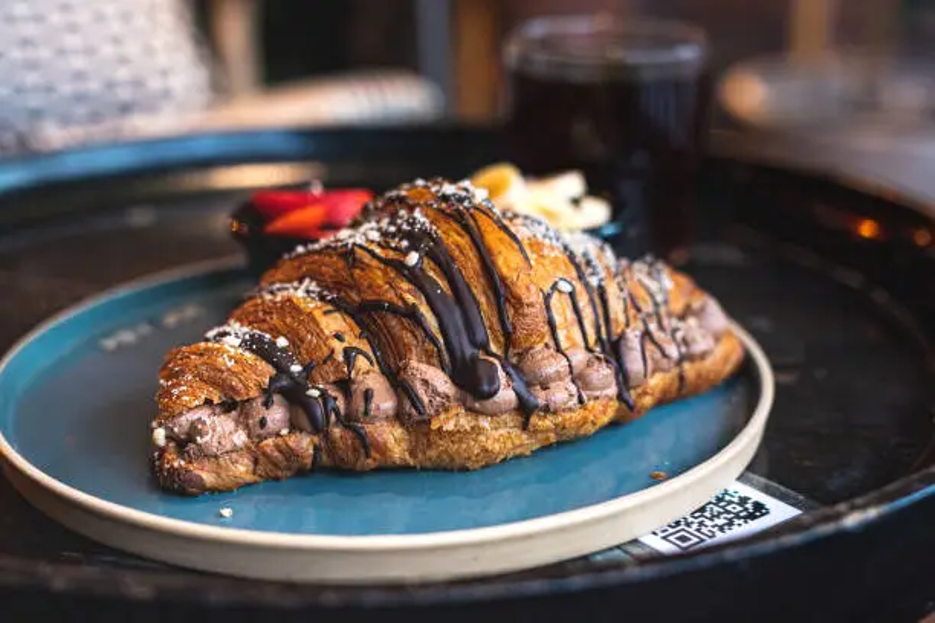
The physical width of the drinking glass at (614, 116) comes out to 80 millimeters.
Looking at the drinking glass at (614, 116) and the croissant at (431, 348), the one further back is the drinking glass.
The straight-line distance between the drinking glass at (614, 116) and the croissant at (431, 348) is 211 millimeters.
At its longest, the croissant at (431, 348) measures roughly 154 millimeters.
